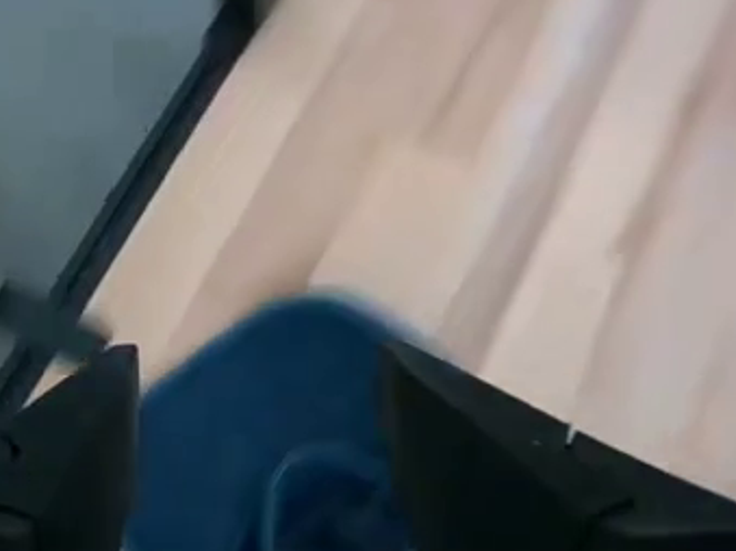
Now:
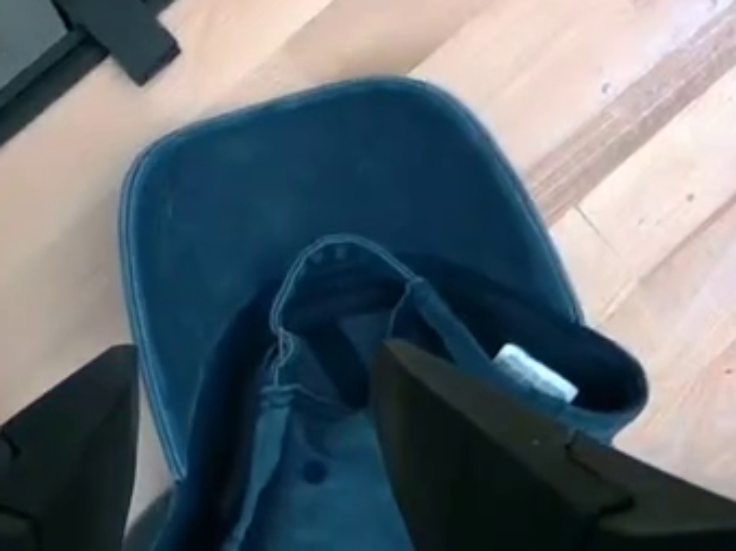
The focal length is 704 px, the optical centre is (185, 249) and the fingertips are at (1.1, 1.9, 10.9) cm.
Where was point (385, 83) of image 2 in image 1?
[289, 303]
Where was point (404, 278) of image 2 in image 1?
[372, 478]
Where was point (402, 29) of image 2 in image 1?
[289, 253]
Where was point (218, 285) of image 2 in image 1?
[212, 530]
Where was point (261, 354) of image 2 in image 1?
out of view
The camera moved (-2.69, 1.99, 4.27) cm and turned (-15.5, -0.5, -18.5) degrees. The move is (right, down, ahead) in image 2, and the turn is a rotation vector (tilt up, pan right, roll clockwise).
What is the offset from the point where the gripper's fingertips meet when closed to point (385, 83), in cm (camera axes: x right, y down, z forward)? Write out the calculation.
In image 1: (289, 303)
Lens distortion: small
Corrected for the turn = (289, 303) rotated by (15.5, 0.5, 18.5) degrees = (304, 146)
Parallax in x = 304 - 385 = -81 px
Pixels from centre = 304 - 185 = 119 px
Depth = (focal length * move right - pixels from centre * move ahead) / parallax = (704 * (-2.69) - 119 * 4.27) / (-81) = (-1893.76 - 508.13) / (-81) = -2401.89 / (-81) = 29.7 cm
Right of the camera = (x - centre x) * depth / focal length = (385 - 185) * 29.7 / 704 = 8.4 cm
Down from the camera = (y - centre y) * depth / focal length = (83 - 249) * 29.7 / 704 = -7.0 cm
From the fingertips = (right, down, depth) - fingertips = (8.4, -7.0, 29.7) - (1.1, 1.9, 10.9) = (7.3, -8.9, 18.8) cm
Would the fingertips close on that exact spot? no
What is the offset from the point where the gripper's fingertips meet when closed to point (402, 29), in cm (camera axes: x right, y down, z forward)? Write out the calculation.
In image 1: (289, 253)
Lens distortion: small
Corrected for the turn = (289, 253) rotated by (15.5, 0.5, 18.5) degrees = (323, 97)
Parallax in x = 323 - 402 = -79 px
Pixels from centre = 323 - 185 = 138 px
Depth = (focal length * move right - pixels from centre * move ahead) / parallax = (704 * (-2.69) - 138 * 4.27) / (-79) = (-1893.76 - 589.26) / (-79) = -2483.02 / (-79) = 31.4 cm
Right of the camera = (x - centre x) * depth / focal length = (402 - 185) * 31.4 / 704 = 9.7 cm
Down from the camera = (y - centre y) * depth / focal length = (29 - 249) * 31.4 / 704 = -9.8 cm
From the fingertips = (right, down, depth) - fingertips = (9.7, -9.8, 31.4) - (1.1, 1.9, 10.9) = (8.6, -11.7, 20.5) cm
Would the fingertips close on that exact spot? no
